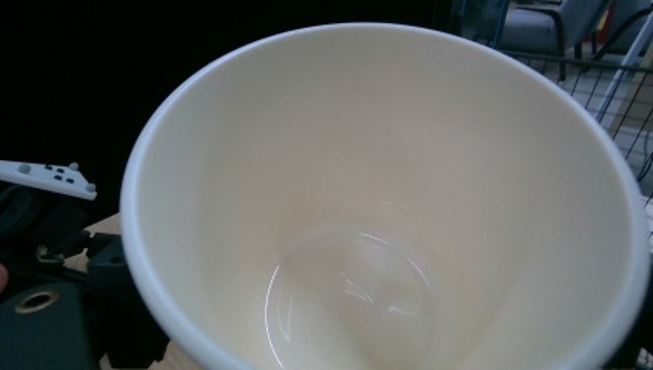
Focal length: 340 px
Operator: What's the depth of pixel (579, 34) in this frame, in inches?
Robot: I'd say 94.4 in.
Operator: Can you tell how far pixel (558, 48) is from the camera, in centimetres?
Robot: I'd say 243.3 cm.
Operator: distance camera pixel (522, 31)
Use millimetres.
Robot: About 2415 mm.
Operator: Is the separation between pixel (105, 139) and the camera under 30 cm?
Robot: Nope.
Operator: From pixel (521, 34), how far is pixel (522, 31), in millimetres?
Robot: ~21 mm
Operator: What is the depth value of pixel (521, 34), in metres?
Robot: Close to 2.427 m.
